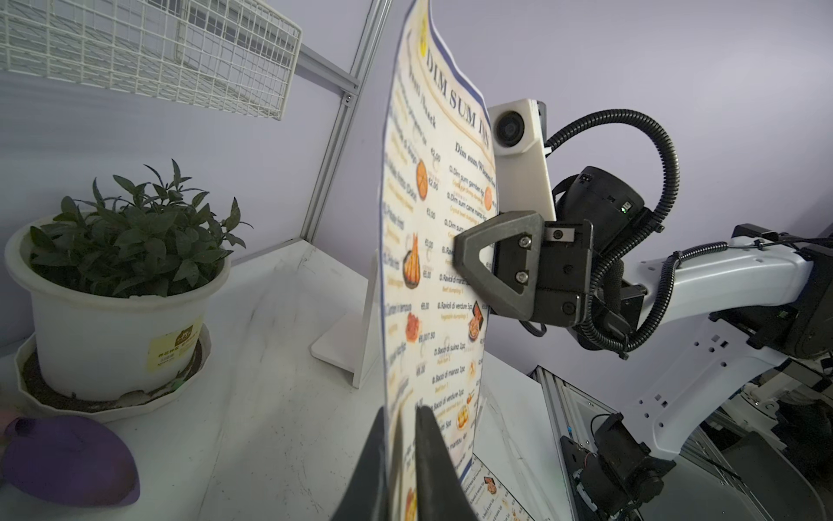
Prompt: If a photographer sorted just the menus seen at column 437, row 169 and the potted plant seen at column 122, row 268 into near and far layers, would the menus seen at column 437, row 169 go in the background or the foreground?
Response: the foreground

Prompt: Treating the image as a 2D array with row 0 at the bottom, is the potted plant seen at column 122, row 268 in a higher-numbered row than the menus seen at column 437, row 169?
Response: no

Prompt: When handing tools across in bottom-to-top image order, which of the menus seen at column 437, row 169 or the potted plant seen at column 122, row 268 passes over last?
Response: the menus

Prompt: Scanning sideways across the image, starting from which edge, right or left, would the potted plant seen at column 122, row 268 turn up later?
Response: right

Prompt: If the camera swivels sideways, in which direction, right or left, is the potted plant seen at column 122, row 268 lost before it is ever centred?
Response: right

